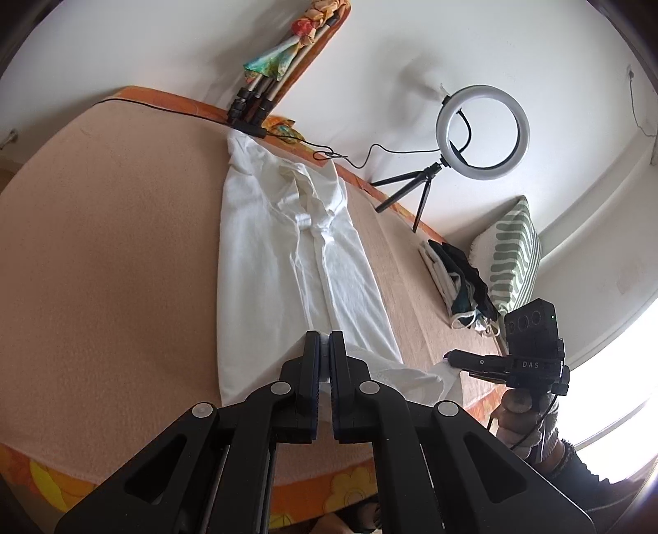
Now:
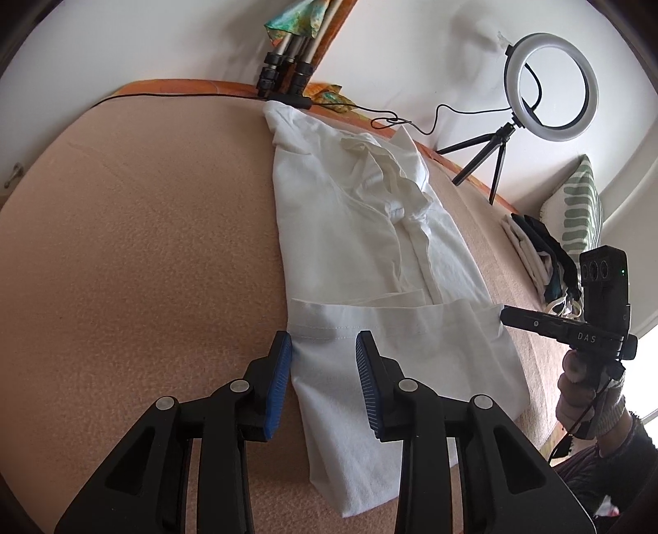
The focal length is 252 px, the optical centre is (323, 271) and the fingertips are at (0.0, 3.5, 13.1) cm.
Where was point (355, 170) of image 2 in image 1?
[282, 189]
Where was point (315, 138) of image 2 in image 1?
[259, 163]
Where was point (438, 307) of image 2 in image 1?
[324, 291]
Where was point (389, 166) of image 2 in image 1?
[307, 189]
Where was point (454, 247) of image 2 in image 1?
[352, 253]
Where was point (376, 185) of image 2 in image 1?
[294, 201]
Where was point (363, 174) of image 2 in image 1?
[286, 193]
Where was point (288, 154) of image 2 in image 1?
[236, 173]
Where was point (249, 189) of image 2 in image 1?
[205, 193]
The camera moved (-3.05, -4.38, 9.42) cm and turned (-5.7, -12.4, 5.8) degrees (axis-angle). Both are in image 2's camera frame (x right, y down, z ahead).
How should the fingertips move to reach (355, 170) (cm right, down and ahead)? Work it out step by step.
Match in image 1: (282, 189)
Lens distortion: too large to triangulate
Estimated depth ≈ 23.6 cm
Right of the camera ≈ 3.1 cm
Down from the camera ≈ -10.0 cm
From the fingertips = (right, down, depth) - fingertips = (3.1, -10.0, 23.6) - (0.0, 3.5, 13.1) = (3.1, -13.5, 10.5) cm
Would closing now pinch that exact spot? no
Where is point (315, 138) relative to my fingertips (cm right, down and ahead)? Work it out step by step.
Match in image 1: (259, 163)
Lens distortion: too large to triangulate
Estimated depth ≈ 25.0 cm
Right of the camera ≈ -0.9 cm
Down from the camera ≈ -14.6 cm
From the fingertips = (right, down, depth) - fingertips = (-0.9, -14.6, 25.0) - (0.0, 3.5, 13.1) = (-0.9, -18.1, 11.9) cm
Would closing now pinch that exact spot? no
